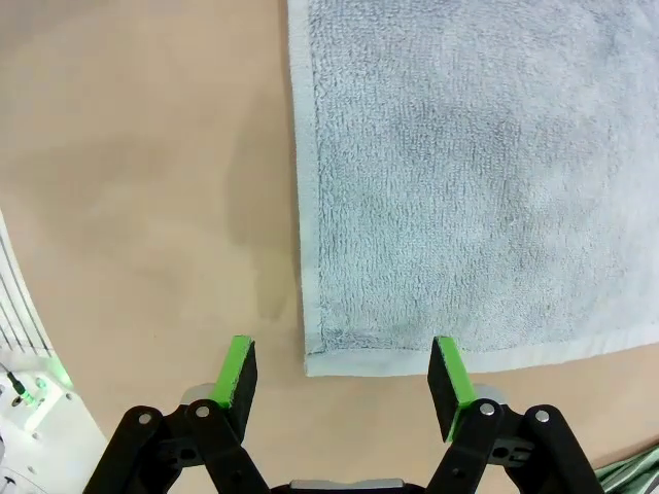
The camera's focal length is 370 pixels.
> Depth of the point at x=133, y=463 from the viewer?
75 mm
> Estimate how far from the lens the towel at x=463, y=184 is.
132 mm
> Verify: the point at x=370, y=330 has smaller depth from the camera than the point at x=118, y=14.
No
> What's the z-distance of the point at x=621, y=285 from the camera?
151 mm
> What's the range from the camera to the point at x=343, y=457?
208 mm
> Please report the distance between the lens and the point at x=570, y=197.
131 mm
